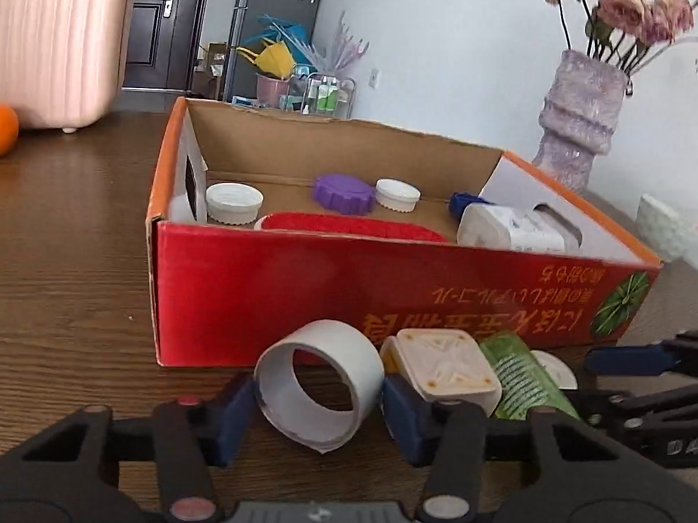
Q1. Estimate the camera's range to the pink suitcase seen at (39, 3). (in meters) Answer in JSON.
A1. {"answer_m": 0.300}

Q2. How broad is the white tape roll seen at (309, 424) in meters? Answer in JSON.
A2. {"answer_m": 0.039}

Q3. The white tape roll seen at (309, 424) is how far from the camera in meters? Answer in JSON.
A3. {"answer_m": 0.154}

